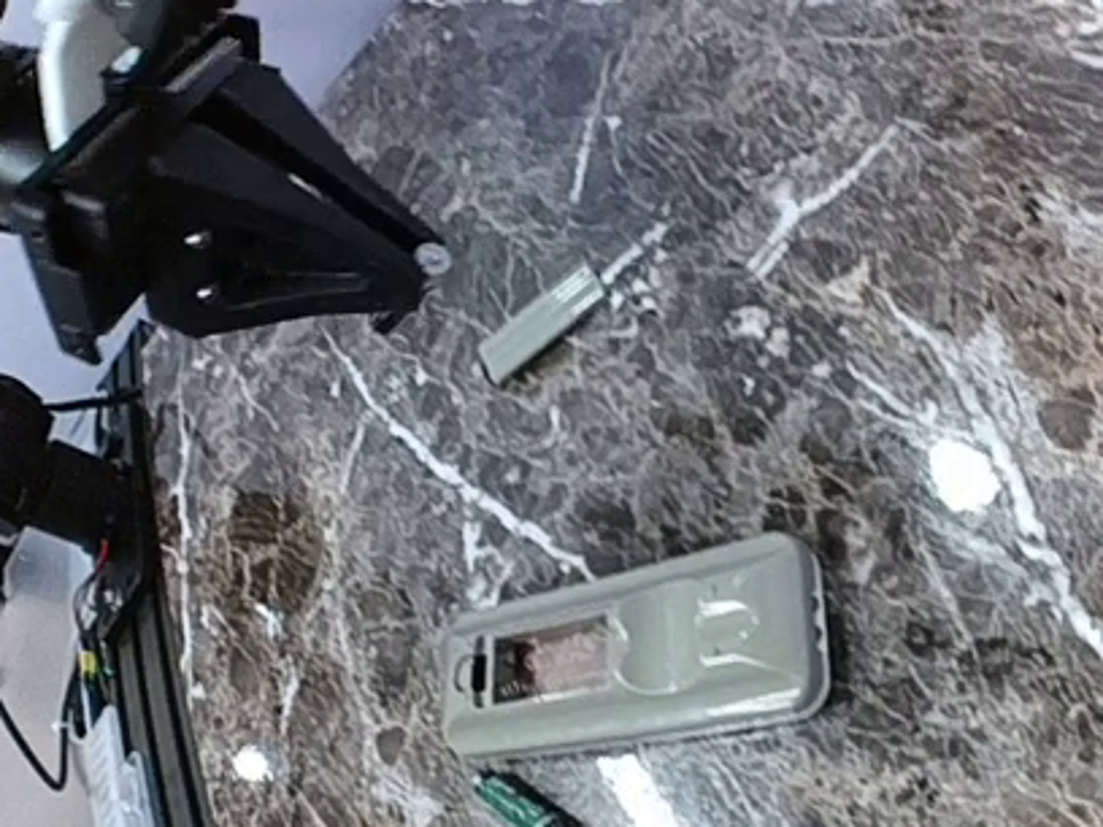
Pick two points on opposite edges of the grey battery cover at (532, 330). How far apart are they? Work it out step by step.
Physical size ≈ 5.7 cm
Endpoints: (484, 371), (598, 276)
Size in pixels = √((598 - 484)² + (371 - 276)²) = 148 px
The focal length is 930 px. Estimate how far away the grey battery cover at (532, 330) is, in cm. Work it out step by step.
Distance from the camera = focal length × physical size / size in pixels = 930 × 5.7 / 148 = 35.8 cm
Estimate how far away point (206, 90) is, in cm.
22.1
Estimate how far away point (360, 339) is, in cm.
44.0
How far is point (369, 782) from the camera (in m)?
0.32
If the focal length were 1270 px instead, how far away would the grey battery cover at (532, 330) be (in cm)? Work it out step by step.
Distance from the camera = focal length × physical size / size in pixels = 1270 × 5.7 / 148 = 48.9 cm
